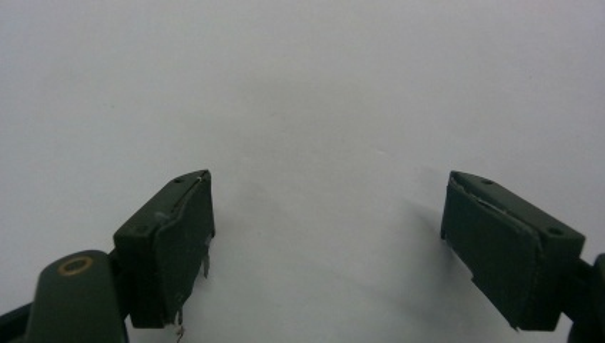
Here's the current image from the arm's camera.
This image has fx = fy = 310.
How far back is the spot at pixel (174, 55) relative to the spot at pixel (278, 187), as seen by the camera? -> 0.031 m.
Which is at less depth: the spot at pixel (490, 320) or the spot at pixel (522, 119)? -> The spot at pixel (490, 320).
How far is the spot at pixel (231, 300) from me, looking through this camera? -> 0.101 m.
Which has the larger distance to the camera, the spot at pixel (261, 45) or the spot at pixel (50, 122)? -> The spot at pixel (261, 45).
